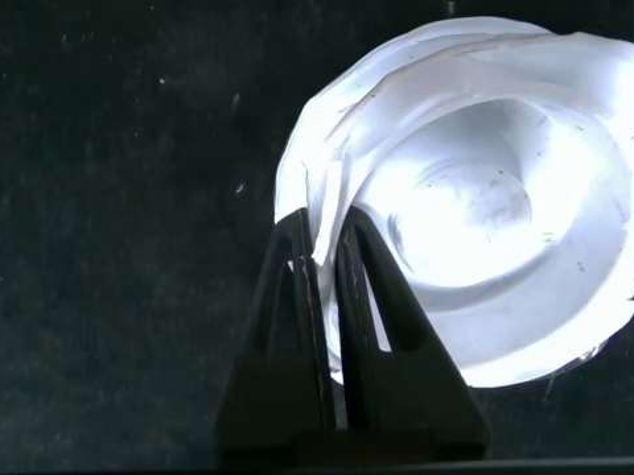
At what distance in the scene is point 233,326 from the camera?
139mm

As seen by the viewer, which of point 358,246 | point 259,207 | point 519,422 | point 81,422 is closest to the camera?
point 358,246

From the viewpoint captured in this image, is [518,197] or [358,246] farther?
[518,197]

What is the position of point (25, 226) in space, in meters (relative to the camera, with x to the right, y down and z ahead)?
(-0.086, -0.003, 0.119)

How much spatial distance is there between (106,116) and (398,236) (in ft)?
0.288

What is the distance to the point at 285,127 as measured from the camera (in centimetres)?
11.4

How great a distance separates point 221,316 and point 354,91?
0.262ft

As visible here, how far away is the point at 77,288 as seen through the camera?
0.129m

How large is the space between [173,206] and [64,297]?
0.162 ft

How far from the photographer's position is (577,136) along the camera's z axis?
11.3cm

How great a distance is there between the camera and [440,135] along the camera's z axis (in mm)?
113

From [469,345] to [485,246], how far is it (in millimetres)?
31

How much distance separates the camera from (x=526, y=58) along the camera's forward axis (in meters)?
0.098

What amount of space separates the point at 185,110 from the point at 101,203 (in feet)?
0.123

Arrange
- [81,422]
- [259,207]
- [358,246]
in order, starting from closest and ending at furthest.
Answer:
[358,246] → [259,207] → [81,422]

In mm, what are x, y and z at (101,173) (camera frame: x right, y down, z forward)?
(-60, -18, 114)

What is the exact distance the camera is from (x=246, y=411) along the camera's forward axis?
0.067 meters

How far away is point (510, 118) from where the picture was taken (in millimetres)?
111

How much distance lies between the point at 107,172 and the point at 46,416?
10.0 centimetres

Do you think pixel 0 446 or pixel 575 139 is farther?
pixel 0 446

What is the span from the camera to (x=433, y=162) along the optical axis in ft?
0.388

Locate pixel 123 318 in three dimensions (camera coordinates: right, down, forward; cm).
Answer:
(-6.3, 2.6, 13.4)

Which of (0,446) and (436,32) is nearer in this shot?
(436,32)
